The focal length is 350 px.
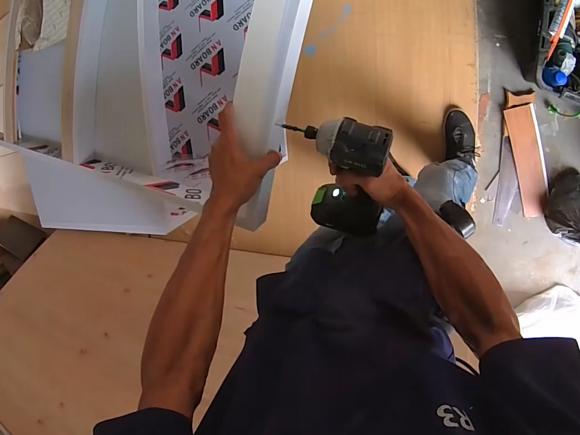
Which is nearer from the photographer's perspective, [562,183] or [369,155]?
[369,155]

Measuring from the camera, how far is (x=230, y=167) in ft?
1.530

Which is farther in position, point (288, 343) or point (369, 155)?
point (369, 155)

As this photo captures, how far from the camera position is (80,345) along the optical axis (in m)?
1.159

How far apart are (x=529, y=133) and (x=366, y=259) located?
3.063ft

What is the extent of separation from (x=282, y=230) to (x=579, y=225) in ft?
3.843

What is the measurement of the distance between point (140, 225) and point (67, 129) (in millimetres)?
273

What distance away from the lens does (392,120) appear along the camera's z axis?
1126 millimetres

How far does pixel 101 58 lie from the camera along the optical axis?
586 mm

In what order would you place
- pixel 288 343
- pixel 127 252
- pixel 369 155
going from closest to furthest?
pixel 288 343
pixel 369 155
pixel 127 252

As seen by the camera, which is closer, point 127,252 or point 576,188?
point 576,188

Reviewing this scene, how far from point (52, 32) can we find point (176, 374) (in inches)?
25.98

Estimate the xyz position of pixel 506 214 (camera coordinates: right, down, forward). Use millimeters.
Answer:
(793, -23, 1111)

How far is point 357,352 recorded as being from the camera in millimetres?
327

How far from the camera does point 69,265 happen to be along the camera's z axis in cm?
156.9

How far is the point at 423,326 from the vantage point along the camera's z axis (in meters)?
0.363

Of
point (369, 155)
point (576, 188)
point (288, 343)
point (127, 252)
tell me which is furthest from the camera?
point (127, 252)

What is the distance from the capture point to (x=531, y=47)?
0.872m

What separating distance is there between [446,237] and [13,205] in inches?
96.10

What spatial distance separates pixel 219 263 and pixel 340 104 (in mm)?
918

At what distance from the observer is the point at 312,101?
121.2 centimetres

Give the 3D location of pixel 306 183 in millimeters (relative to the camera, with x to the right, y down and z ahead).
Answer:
(59, -125, 1263)

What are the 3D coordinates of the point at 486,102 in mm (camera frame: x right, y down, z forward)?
(659, -407, 1014)
